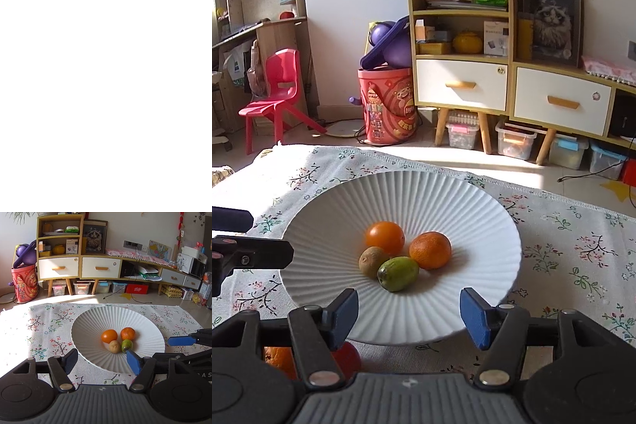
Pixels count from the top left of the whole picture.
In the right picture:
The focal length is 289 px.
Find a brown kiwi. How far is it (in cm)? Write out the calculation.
Position in the image: (372, 261)
Edge pixels: (363, 275), (380, 248)
Span in pixels = √((380 - 363)² + (275 - 248)²) = 32 px
True span ≈ 2.8 cm
Depth = focal length · true span / span in pixels = 289 · 2.8 / 32 = 25.3 cm
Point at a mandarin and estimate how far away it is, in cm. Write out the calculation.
Position in the image: (431, 249)
Edge pixels: (417, 235), (445, 265)
Span in pixels = √((445 - 417)² + (265 - 235)²) = 41 px
True span ≈ 3.5 cm
Depth = focal length · true span / span in pixels = 289 · 3.5 / 41 = 24.7 cm
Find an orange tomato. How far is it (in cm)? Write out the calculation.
Position in the image: (385, 237)
Edge pixels: (367, 229), (404, 244)
Span in pixels = √((404 - 367)² + (244 - 229)²) = 40 px
True span ≈ 3.7 cm
Depth = focal length · true span / span in pixels = 289 · 3.7 / 40 = 26.7 cm
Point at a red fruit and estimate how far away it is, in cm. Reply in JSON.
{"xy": [349, 355], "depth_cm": 17.6}
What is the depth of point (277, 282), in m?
0.256
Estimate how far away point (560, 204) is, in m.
0.339
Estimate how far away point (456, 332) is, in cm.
17.2
